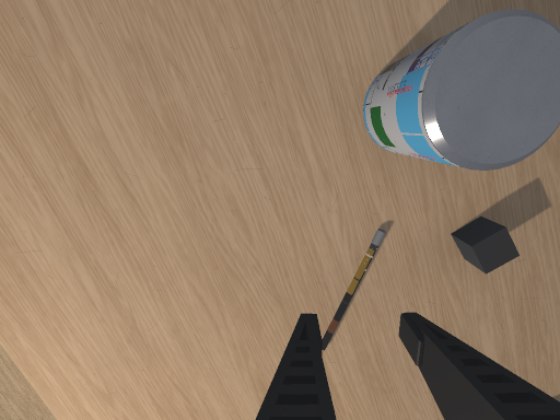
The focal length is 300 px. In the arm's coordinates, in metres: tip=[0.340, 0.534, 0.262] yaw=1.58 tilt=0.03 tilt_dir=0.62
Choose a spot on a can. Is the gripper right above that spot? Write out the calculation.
Can: pixel (471, 94)
Going straight down, the gripper lands at: (309, 209)
Error right in the picture ≈ 0.064 m
Error up in the picture ≈ 0.086 m
Picture right, in the arm's axes = (cos(yaw), sin(yaw)) = (cos(1.58), sin(1.58)) = (-0.009, 1.000)
Picture up, in the arm's axes = (-sin(yaw), cos(yaw)) = (-1.000, -0.009)
Move = error right * picture right + error up * picture up = 0.064 * (-0.009, 1.000) + 0.086 * (-1.000, -0.009) = (-0.087, 0.063) m
Target = tip + move = (0.340, 0.534) + (-0.087, 0.063) = (0.253, 0.597) m
Length of the move = sqrt((-0.087)^2 + 0.063^2) = 0.107 m
Lined up (within 0.02 m)? 0.107 >= 0.02, so no
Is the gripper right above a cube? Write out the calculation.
Cube: pixel (485, 244)
Going straight down, the gripper lands at: (309, 209)
Error right in the picture ≈ 0.144 m
Error up in the picture ≈ -0.024 m
Picture right, in the arm's axes = (cos(yaw), sin(yaw)) = (cos(1.58), sin(1.58)) = (-0.009, 1.000)
Picture up, in the arm's axes = (-sin(yaw), cos(yaw)) = (-1.000, -0.009)
Move = error right * picture right + error up * picture up = 0.144 * (-0.009, 1.000) + (-0.024) * (-1.000, -0.009) = (0.023, 0.144) m
Target = tip + move = (0.340, 0.534) + (0.023, 0.144) = (0.363, 0.678) m
Length of the move = sqrt(0.023^2 + 0.144^2) = 0.146 m
Lined up (within 0.02 m)? 0.146 >= 0.02, so no
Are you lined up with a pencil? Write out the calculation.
Pencil: pixel (353, 286)
Going straight down, the gripper lands at: (309, 209)
Error right in the picture ≈ 0.043 m
Error up in the picture ≈ -0.074 m
Picture right, in the arm's axes = (cos(yaw), sin(yaw)) = (cos(1.58), sin(1.58)) = (-0.009, 1.000)
Picture up, in the arm's axes = (-sin(yaw), cos(yaw)) = (-1.000, -0.009)
Move = error right * picture right + error up * picture up = 0.043 * (-0.009, 1.000) + (-0.074) * (-1.000, -0.009) = (0.074, 0.044) m
Target = tip + move = (0.340, 0.534) + (0.074, 0.044) = (0.414, 0.578) m
Length of the move = sqrt(0.074^2 + 0.044^2) = 0.086 m
Lined up (within 0.02 m)? 0.086 >= 0.02, so no
